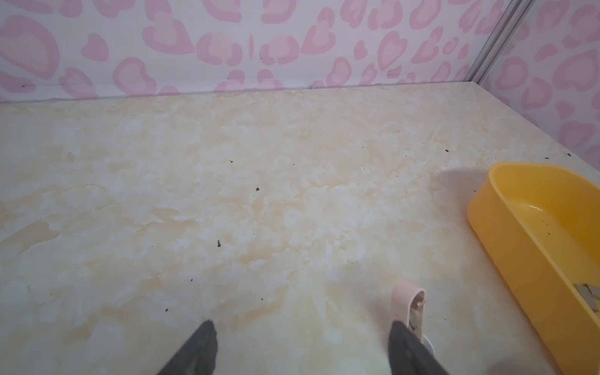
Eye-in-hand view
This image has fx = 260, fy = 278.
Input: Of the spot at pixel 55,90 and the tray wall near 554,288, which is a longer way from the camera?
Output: The spot at pixel 55,90, it's more distant.
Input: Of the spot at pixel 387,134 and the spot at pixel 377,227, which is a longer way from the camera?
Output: The spot at pixel 387,134, it's more distant.
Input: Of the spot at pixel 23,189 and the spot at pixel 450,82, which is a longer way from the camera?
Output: The spot at pixel 450,82, it's more distant.
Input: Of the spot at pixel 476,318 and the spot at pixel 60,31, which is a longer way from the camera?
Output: The spot at pixel 60,31, it's more distant.
